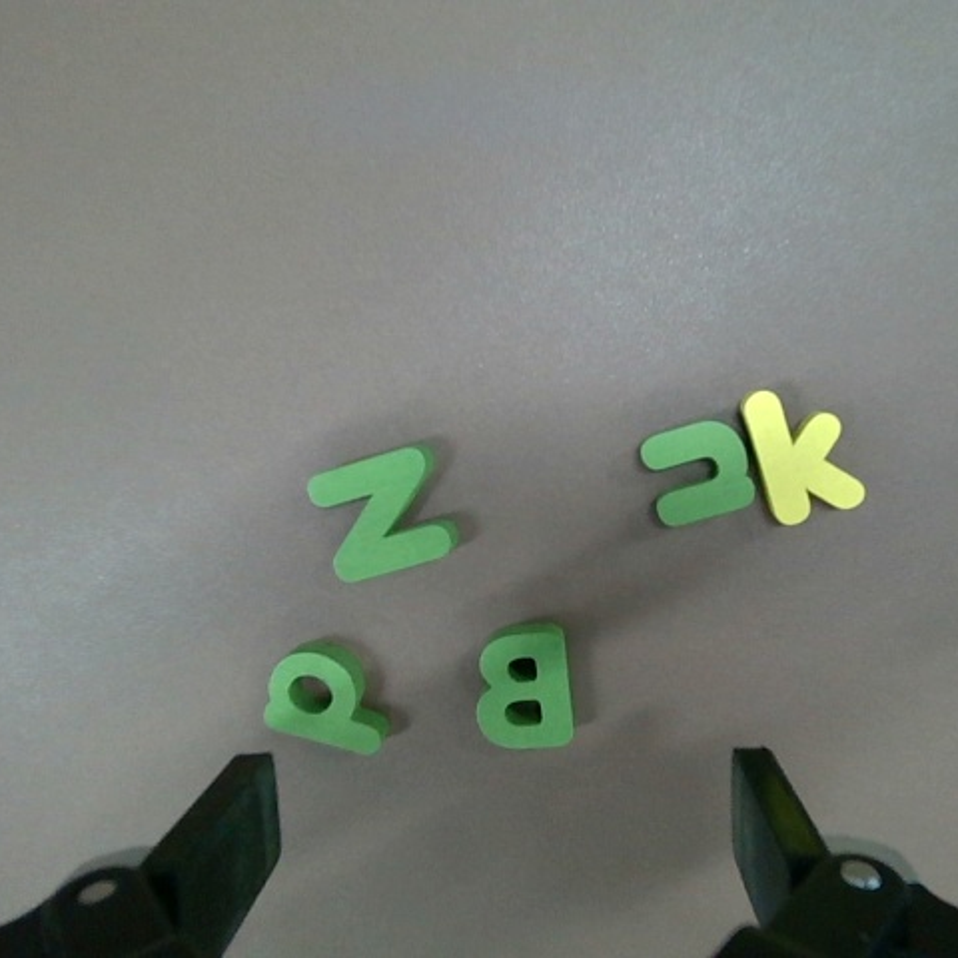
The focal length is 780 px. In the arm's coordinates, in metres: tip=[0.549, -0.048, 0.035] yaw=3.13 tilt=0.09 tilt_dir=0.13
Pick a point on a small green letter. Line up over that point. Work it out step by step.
Small green letter: pixel (523, 707)
Where the gripper would land: (526, 696)
Offset right in the picture ~ -0.001 m
Offset up in the picture ~ -0.005 m
Picture right, in the arm's axes = (cos(yaw), sin(yaw)) = (cos(3.13), sin(3.13)) = (-1.000, 0.012)
Picture up, in the arm's axes = (-sin(yaw), cos(yaw)) = (-0.012, -1.000)
Move = offset right * picture right + offset up * picture up = -0.001 * (-1.000, 0.012) + (-0.005) * (-0.012, -1.000) = (0.001, 0.005) m
Target = tip + move = (0.549, -0.048) + (0.001, 0.005) = (0.550, -0.043) m
Length of the move = sqrt(0.001**2 + 0.005**2) = 0.005 m
Lined up before moving (within 0.02 m)? 0.005 < 0.02, so yes
